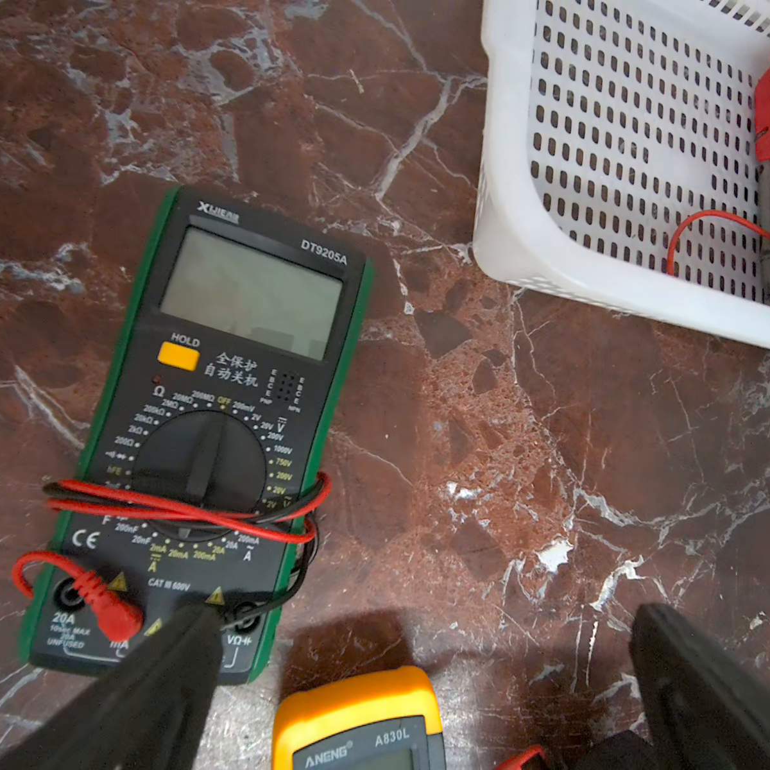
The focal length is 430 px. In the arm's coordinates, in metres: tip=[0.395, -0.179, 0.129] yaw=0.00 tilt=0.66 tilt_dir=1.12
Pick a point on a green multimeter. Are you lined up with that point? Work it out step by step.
Green multimeter: at (249, 292)
Going straight down, the gripper lands at: (346, 524)
Offset right in the image ≈ -0.045 m
Offset up in the image ≈ 0.093 m
Image right, in the arm's axes = (cos(yaw), sin(yaw)) = (cos(0.00), sin(0.00)) = (1.000, 0.000)
Image up, in the arm's axes = (-sin(yaw), cos(yaw)) = (0.000, 1.000)
Move = offset right × image right + offset up × image up = -0.045 × (1.000, 0.000) + 0.093 × (0.000, 1.000) = (-0.045, 0.093) m
New position = tip + move = (0.395, -0.179) + (-0.045, 0.093) = (0.350, -0.086) m
Distance to move = √((-0.045)² + 0.093²) = 0.103 m
Lined up (within 0.02 m)? 0.103 ≥ 0.02, so no
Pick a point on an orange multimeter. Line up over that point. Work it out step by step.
Orange multimeter: at (365, 723)
Going straight down, the gripper lands at: (346, 524)
Offset right in the image ≈ 0.005 m
Offset up in the image ≈ -0.068 m
Image right, in the arm's axes = (cos(yaw), sin(yaw)) = (cos(0.00), sin(0.00)) = (1.000, 0.000)
Image up, in the arm's axes = (-sin(yaw), cos(yaw)) = (0.000, 1.000)
Move = offset right × image right + offset up × image up = 0.005 × (1.000, 0.000) + (-0.068) × (0.000, 1.000) = (0.005, -0.068) m
New position = tip + move = (0.395, -0.179) + (0.005, -0.068) = (0.400, -0.247) m
Distance to move = √(0.005² + (-0.068)²) = 0.068 m
Already lined up (within 0.02 m)? 0.068 ≥ 0.02, so no
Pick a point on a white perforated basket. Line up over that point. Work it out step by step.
White perforated basket: at (617, 135)
Going straight down, the gripper lands at: (346, 524)
Offset right in the image ≈ 0.157 m
Offset up in the image ≈ 0.208 m
Image right, in the arm's axes = (cos(yaw), sin(yaw)) = (cos(0.00), sin(0.00)) = (1.000, 0.000)
Image up, in the arm's axes = (-sin(yaw), cos(yaw)) = (0.000, 1.000)
Move = offset right × image right + offset up × image up = 0.157 × (1.000, 0.000) + 0.208 × (0.000, 1.000) = (0.157, 0.208) m
New position = tip + move = (0.395, -0.179) + (0.157, 0.208) = (0.552, 0.029) m
Distance to move = √(0.157² + 0.208²) = 0.261 m
Already lined up (within 0.02 m)? 0.261 ≥ 0.02, so no
